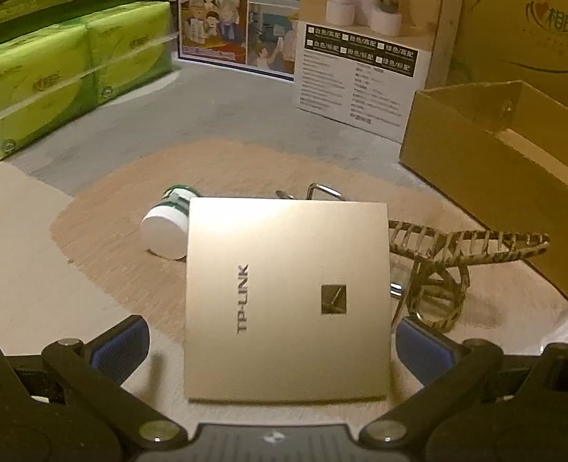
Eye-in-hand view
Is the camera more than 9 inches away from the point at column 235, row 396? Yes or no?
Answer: No.
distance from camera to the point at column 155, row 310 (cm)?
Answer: 18.7
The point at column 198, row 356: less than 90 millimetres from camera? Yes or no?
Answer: No.
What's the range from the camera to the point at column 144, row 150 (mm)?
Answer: 302
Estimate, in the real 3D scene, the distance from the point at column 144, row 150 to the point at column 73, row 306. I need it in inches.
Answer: 6.3
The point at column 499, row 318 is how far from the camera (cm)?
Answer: 19.6
